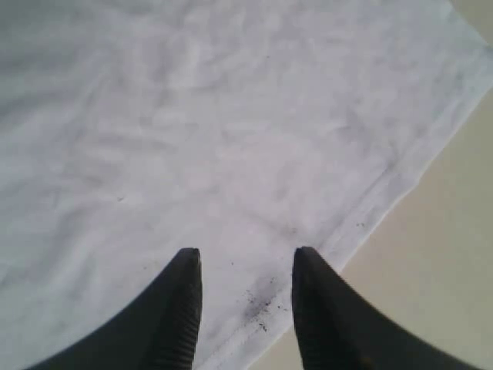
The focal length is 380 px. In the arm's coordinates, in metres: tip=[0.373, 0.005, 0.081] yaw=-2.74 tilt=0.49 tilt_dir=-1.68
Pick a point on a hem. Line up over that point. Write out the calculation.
Hem: pixel (386, 186)
Spot straight below the gripper: (199, 239)
Gap right in the picture ≈ 0.127 m
Gap up in the picture ≈ 0.034 m
Picture right, in the arm's axes = (cos(yaw), sin(yaw)) = (cos(-2.74), sin(-2.74)) = (-0.920, -0.391)
Picture up, in the arm's axes = (-sin(yaw), cos(yaw)) = (0.391, -0.920)
Move = gap right × picture right + gap up × picture up = 0.127 × (-0.920, -0.391) + 0.034 × (0.391, -0.920) = (-0.104, -0.081) m
Target = tip + move = (0.373, 0.005) + (-0.104, -0.081) = (0.269, -0.076) m
Length of the move = √((-0.104)² + (-0.081)²) = 0.132 m
Lined up to begin with (within 0.02 m)? 0.132 ≥ 0.02, so no
